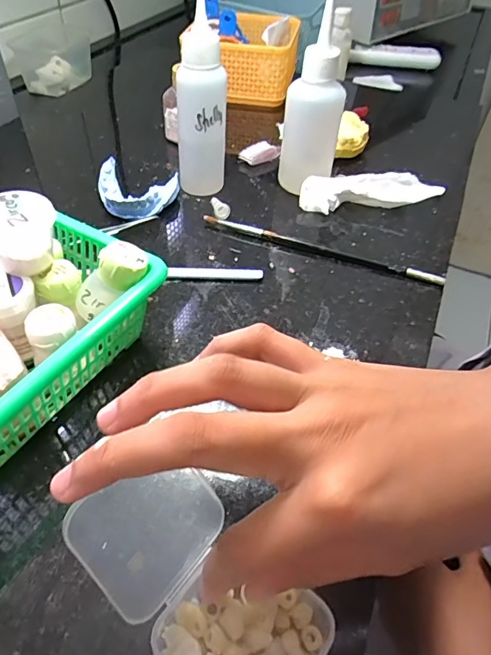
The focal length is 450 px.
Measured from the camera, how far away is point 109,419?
6.16 inches

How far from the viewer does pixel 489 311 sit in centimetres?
155.3

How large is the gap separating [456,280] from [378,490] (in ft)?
5.136

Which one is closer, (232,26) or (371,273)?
(371,273)

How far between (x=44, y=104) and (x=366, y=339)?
1.775 ft

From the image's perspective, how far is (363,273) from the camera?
34.0 centimetres

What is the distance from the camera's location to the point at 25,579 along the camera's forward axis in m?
0.195

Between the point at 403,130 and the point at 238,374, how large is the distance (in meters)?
1.001

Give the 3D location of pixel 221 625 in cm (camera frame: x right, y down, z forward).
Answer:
(-1.0, 11.8, 18.3)

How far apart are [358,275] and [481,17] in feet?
3.045

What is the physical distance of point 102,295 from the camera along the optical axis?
24.2 cm

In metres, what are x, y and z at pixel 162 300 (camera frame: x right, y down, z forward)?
(-0.057, -0.019, 0.309)

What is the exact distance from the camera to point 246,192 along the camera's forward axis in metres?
0.406

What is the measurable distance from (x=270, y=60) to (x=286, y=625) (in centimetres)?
51.7

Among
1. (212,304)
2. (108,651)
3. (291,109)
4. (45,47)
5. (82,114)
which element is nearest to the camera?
(108,651)

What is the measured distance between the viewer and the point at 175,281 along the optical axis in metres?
0.323

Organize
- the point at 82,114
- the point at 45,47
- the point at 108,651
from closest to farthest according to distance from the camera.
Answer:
the point at 108,651
the point at 45,47
the point at 82,114

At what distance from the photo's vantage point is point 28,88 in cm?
57.5

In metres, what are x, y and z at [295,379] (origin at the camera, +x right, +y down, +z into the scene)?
(0.017, 0.018, 0.160)

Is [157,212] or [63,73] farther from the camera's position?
[63,73]

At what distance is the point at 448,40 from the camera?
0.859 meters

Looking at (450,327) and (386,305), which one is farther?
(450,327)

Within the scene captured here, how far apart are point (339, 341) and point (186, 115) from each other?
0.694 ft
